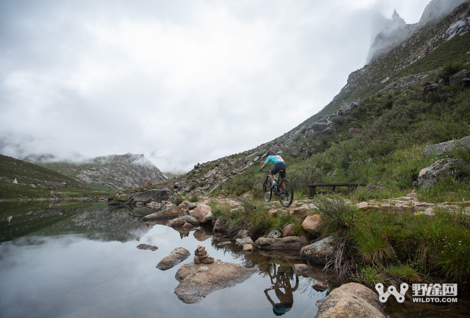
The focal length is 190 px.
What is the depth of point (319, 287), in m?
3.678
